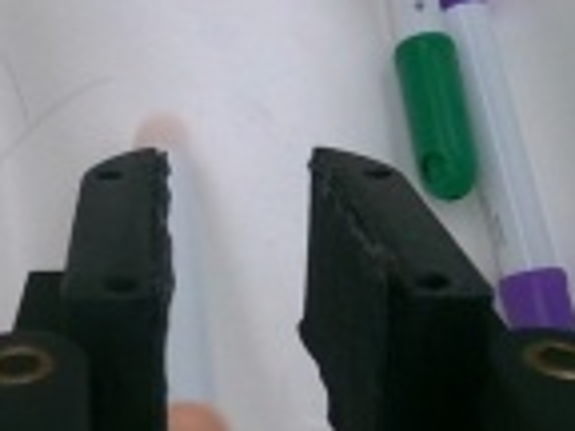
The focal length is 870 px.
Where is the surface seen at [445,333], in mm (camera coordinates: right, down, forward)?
(13, 10, 78)

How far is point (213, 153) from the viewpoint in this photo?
24.5 centimetres

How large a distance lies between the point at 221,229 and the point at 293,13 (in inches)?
2.83

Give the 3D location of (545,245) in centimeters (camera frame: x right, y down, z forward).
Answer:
(6.8, 0.8, 24.7)

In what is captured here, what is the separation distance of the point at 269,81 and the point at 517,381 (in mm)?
191

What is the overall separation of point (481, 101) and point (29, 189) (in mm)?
130

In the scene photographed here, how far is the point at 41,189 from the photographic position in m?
0.229

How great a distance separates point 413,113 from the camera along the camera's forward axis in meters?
0.252

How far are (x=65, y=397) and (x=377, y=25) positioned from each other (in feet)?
0.721

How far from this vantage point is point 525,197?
25.0 centimetres

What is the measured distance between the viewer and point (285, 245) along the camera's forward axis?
0.243 metres

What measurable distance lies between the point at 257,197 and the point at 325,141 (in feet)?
0.088

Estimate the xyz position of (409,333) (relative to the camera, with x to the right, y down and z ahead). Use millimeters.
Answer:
(10, 10, 78)

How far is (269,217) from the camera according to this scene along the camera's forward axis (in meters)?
0.244

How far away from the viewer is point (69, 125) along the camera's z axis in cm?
23.5

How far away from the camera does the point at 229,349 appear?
0.231m

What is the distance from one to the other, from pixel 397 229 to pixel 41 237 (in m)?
0.157

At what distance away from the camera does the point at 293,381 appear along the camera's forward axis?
234 mm
